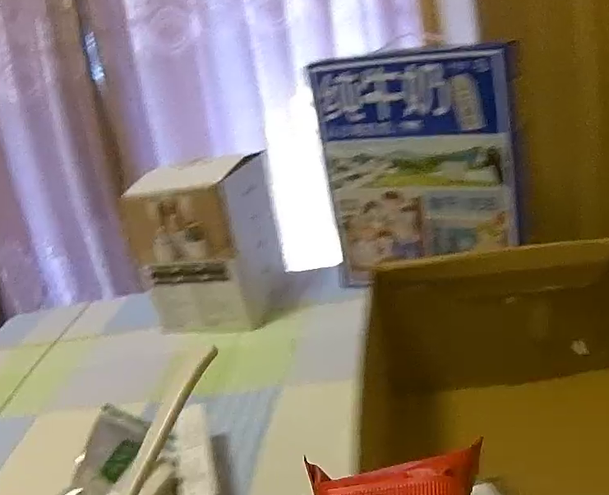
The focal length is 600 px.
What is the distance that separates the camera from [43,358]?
0.764 meters

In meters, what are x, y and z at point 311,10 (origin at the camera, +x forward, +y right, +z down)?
(1.474, 0.003, -0.599)

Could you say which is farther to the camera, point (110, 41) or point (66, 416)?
point (110, 41)

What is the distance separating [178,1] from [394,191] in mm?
1125

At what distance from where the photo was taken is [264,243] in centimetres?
74.5

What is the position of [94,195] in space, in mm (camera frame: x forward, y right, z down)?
(1657, -586, -163)

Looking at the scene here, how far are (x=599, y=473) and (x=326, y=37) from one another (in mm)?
1308

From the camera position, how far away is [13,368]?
29.63 inches

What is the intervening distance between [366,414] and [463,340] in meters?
0.190

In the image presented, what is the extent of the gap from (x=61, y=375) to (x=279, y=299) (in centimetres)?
28.8

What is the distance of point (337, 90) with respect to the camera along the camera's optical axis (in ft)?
2.173

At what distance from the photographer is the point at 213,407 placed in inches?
22.80

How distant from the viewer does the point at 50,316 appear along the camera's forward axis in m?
0.884

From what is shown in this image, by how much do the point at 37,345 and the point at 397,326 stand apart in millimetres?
550

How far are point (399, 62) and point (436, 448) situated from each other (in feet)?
1.268

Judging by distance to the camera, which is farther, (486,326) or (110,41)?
(110,41)

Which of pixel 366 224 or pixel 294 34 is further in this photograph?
pixel 294 34

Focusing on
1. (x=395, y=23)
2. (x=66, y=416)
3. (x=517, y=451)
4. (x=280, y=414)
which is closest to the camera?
(x=517, y=451)

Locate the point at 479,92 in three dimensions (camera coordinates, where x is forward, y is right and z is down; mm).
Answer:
(590, 169, -160)

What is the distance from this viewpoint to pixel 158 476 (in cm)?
41.5

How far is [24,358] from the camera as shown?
2.529ft

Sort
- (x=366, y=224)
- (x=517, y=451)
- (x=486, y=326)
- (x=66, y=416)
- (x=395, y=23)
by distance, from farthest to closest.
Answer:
(x=395, y=23) > (x=366, y=224) > (x=66, y=416) > (x=486, y=326) > (x=517, y=451)

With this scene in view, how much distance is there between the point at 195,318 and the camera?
2.369 feet
